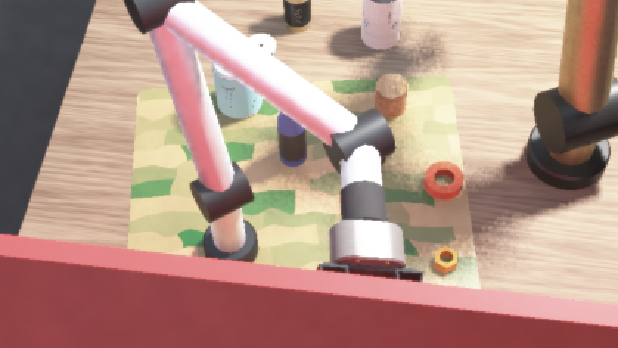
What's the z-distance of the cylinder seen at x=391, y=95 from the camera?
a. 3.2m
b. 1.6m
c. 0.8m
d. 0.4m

b.

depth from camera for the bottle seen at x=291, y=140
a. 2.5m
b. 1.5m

b.

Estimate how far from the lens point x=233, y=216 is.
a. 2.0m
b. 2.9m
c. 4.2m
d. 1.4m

d.

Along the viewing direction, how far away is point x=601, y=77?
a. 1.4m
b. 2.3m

a.

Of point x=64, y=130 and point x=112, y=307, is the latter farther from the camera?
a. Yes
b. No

b.

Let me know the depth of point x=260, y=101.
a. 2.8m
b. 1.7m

b.

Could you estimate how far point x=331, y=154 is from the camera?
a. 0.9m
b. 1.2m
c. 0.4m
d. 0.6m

b.

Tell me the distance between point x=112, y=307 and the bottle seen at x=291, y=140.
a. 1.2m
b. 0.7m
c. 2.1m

b.

